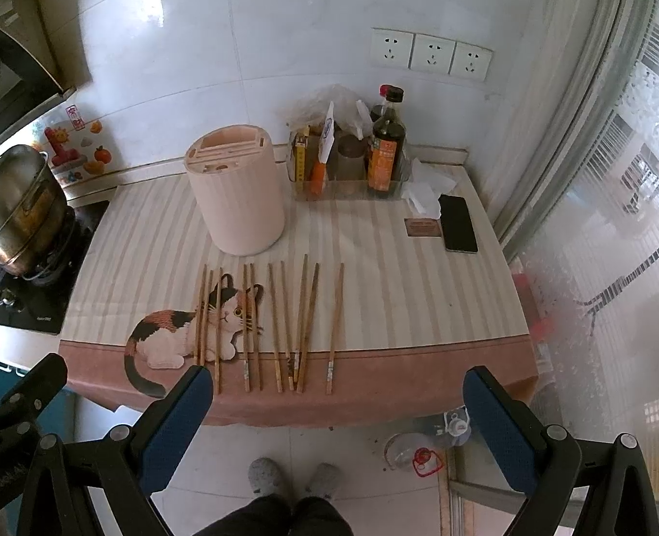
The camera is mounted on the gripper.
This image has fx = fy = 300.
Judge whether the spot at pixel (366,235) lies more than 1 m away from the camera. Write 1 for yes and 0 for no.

0

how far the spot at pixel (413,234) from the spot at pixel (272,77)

0.444 m

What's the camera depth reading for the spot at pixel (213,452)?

0.990 m

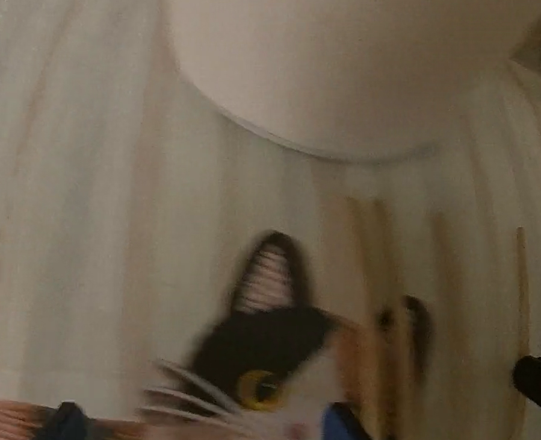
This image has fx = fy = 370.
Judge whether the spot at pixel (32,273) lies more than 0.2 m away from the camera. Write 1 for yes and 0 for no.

0

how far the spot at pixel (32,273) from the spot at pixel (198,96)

0.112 m

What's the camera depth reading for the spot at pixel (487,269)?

0.171 m

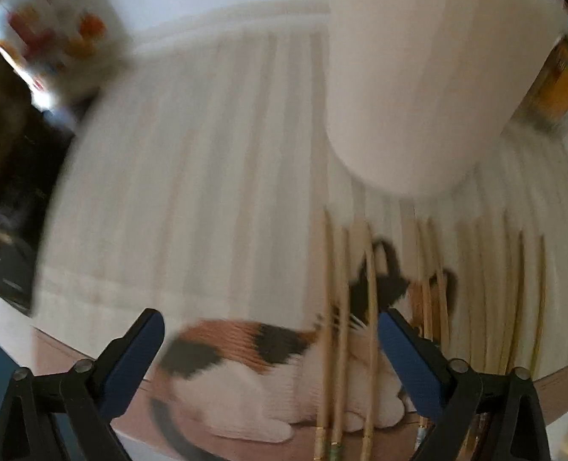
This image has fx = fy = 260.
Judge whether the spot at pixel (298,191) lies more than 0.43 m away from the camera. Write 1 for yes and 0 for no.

0

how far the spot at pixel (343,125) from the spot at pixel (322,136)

0.060 m

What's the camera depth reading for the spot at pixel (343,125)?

0.192 m

